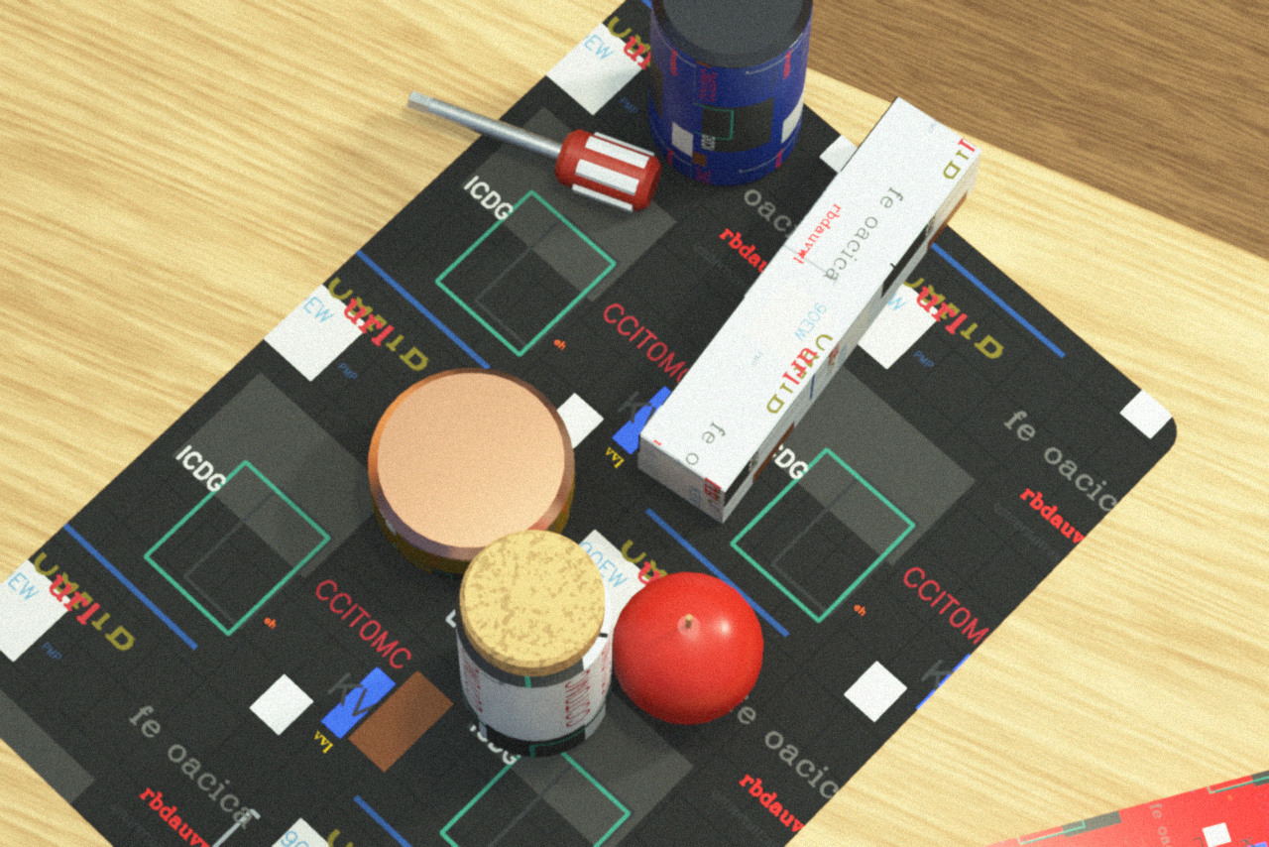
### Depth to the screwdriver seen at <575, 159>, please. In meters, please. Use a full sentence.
In camera coordinates, the screwdriver seen at <575, 159> has a depth of 1.80 m.

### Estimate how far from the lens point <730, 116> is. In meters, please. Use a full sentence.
The range from the camera to point <730, 116> is 1.75 m.

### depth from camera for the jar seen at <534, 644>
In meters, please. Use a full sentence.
The jar seen at <534, 644> is at a depth of 1.62 m.

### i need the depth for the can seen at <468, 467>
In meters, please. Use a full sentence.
The estimated depth of the can seen at <468, 467> from the camera is 1.73 m.

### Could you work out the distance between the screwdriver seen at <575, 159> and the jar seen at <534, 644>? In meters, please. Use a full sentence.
distance from the screwdriver seen at <575, 159> to the jar seen at <534, 644> is roughly 0.27 m

